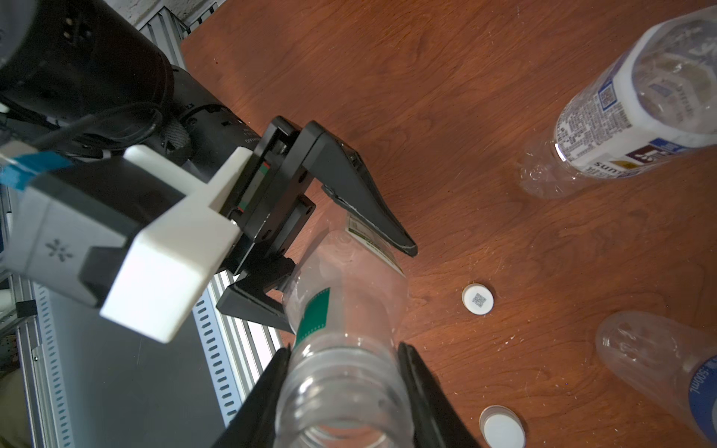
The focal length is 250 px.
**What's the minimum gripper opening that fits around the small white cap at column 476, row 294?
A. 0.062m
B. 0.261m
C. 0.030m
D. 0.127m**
C

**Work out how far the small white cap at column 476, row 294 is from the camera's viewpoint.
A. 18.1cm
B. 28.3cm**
B

